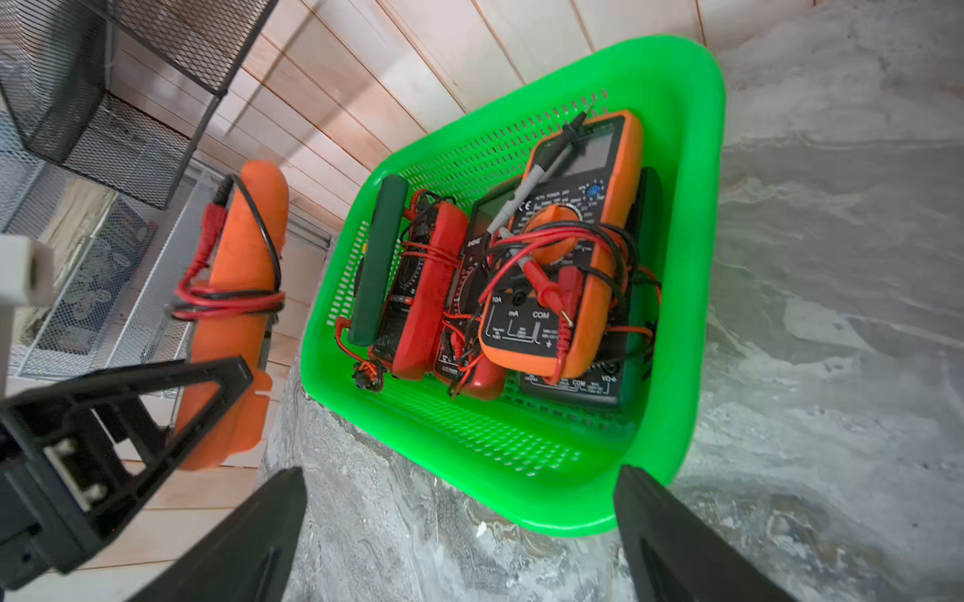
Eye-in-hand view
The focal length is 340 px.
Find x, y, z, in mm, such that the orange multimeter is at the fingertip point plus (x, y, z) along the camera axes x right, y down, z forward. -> (80, -115, 121)
